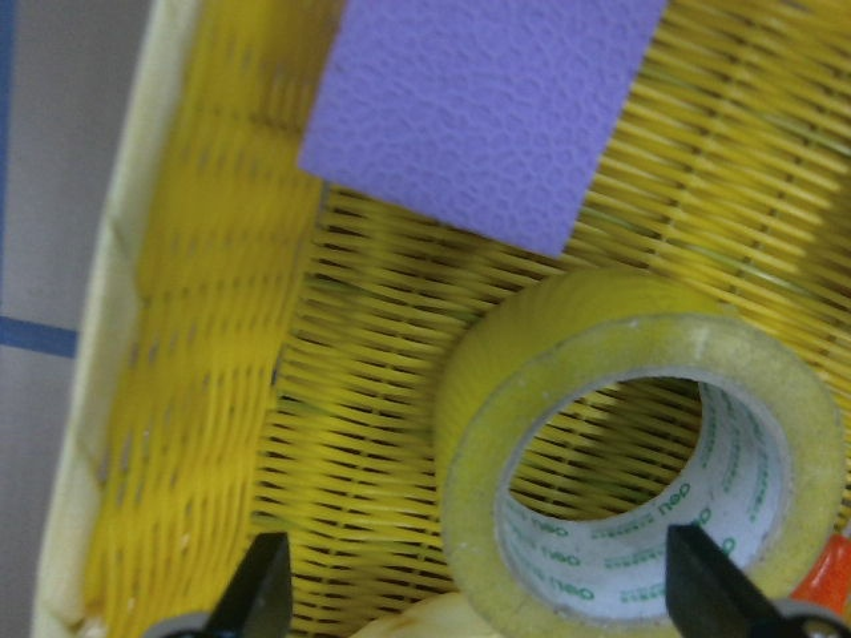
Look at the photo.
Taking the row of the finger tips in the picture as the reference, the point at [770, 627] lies below it.
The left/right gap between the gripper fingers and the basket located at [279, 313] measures 5.8 cm left.
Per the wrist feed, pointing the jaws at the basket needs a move up.
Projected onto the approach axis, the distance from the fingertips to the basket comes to 3.7 cm.
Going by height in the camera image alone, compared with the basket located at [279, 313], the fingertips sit lower.
